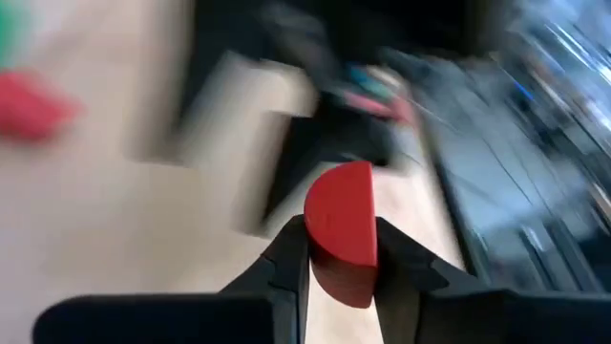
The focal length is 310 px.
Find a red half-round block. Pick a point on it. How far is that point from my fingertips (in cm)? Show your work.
Where the fingertips would meet: at (339, 225), depth ~ 10.9 cm
Red half-round block: at (338, 211), depth ~ 8.8 cm
Ahead = object depth - fingertip depth = 8.8 - 10.9 = -2.1 cm
Right of the fingertips ~ -0.2 cm
Down from the fingertips ~ -0.8 cm
Total distance = sqrt(ahead**2 + right**2 + down**2) = sqrt((-2.1)**2 + (-0.2)**2 + (-0.8)**2) = 2.3 cm
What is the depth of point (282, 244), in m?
0.080
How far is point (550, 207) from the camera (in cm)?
240.9
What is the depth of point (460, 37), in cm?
12.6
